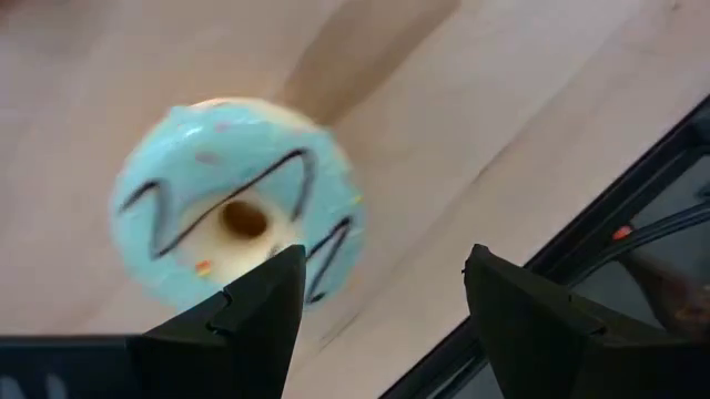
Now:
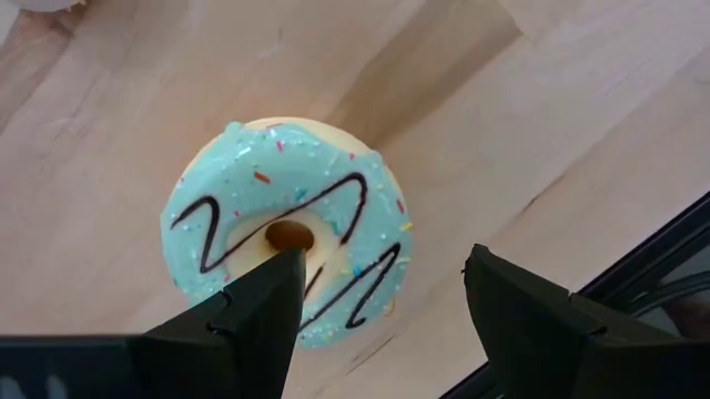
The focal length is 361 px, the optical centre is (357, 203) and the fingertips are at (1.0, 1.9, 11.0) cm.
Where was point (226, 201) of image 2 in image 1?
[172, 184]
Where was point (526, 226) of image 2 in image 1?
[478, 195]
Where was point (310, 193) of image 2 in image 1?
[256, 172]
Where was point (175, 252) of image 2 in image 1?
[126, 240]
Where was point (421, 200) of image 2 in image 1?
[371, 173]
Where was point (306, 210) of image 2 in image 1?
[254, 188]
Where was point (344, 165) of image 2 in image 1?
[289, 142]
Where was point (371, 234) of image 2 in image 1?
[321, 209]
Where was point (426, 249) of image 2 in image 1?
[381, 221]
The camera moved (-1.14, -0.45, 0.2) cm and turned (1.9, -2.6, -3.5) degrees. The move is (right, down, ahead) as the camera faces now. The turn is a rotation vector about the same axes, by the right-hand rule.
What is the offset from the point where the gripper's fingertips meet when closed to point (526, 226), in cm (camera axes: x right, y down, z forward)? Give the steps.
In image 1: (478, 195)
Lens distortion: small
Without the rotation = (478, 195) rotated by (-1.9, 2.6, 3.5) degrees = (496, 215)
Shift in x = 496 - 526 = -30 px
Pixels from centre = 496 - 357 = 139 px
Depth = (focal length × move right - pixels from centre × move ahead) / shift = (361 × (-1.14) - 139 × 0.2) / (-30) = (-411.54 - 27.8) / (-30) = -439.34 / (-30) = 14.6 cm
Right of the camera = (x - centre x) × depth / focal length = (526 - 357) × 14.6 / 361 = 6.8 cm
Down from the camera = (y - centre y) × depth / focal length = (226 - 203) × 14.6 / 361 = 0.9 cm
From the fingertips = (right, down, depth) - fingertips = (6.8, 0.9, 14.6) - (1.0, 1.9, 11.0) = (5.8, -1.0, 3.6) cm
Between the fingers? no
